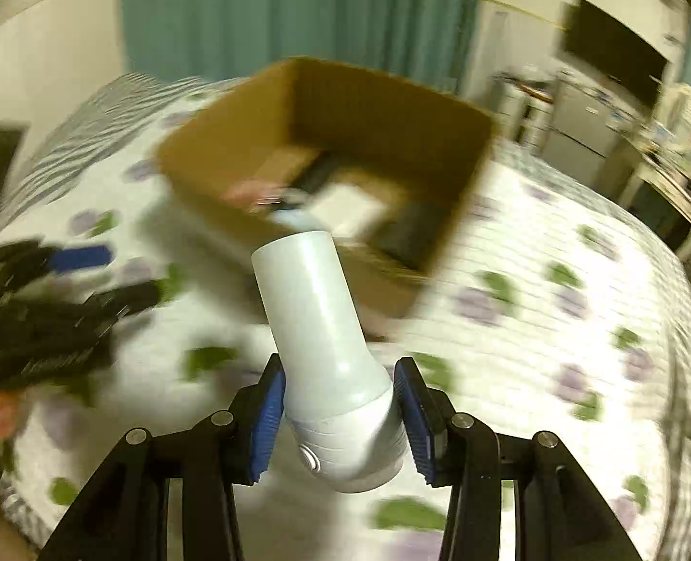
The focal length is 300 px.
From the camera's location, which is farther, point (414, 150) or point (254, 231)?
point (414, 150)

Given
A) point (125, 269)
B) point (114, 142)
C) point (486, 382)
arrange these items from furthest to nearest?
point (114, 142) → point (125, 269) → point (486, 382)

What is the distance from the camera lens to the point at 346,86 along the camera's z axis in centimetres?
25.6

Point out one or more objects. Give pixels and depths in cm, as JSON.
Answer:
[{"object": "cardboard box", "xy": [463, 174], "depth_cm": 27.1}, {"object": "white plastic bottle", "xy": [323, 348], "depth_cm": 10.1}]

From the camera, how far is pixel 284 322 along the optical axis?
103mm

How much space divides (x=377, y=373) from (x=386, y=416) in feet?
0.054

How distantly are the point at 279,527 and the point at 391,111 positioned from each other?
35.2cm

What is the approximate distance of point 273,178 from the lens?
30.2cm

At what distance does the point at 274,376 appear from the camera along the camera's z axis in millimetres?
99

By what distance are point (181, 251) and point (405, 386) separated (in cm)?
24.3

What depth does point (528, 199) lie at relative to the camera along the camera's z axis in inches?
12.09

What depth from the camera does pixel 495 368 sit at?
8.08 inches

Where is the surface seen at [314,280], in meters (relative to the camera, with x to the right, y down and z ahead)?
(-0.011, 0.000, 0.103)

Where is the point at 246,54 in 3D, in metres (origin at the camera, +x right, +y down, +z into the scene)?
(-0.471, -1.089, 1.069)

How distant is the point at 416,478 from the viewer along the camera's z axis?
15.2 centimetres

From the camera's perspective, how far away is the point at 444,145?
26.0cm

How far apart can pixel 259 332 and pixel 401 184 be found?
8.06 inches
